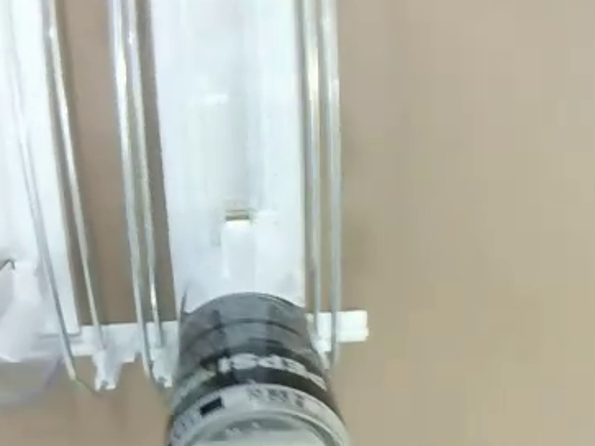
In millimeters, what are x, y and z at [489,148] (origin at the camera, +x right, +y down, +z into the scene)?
(99, -40, 298)

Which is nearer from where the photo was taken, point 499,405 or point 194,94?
point 194,94

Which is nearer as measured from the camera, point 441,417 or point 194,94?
point 194,94

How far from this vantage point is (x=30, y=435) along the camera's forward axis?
30.5 cm

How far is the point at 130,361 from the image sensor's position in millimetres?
299

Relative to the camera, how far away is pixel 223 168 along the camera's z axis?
0.274m

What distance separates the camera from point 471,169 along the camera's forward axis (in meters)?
0.300

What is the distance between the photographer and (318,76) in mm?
277

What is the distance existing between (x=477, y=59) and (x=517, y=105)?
3.2 cm

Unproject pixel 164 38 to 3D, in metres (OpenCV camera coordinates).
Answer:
(-0.058, -0.084, 0.256)

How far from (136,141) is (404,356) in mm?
182

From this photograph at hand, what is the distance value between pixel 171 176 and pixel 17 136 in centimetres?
7.7

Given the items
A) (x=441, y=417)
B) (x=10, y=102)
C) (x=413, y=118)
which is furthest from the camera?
(x=441, y=417)

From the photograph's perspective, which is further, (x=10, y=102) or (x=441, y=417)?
(x=441, y=417)

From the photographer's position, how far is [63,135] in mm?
263

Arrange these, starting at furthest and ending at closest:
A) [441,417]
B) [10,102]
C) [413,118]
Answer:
[441,417] > [413,118] > [10,102]

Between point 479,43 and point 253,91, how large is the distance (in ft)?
0.383

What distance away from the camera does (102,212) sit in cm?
27.6

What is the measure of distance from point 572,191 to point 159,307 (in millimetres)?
232

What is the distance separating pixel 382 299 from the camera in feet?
1.023

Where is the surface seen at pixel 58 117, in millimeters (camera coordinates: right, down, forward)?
(-110, -52, 261)

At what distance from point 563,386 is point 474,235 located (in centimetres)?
12.6

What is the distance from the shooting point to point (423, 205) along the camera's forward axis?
0.301 m
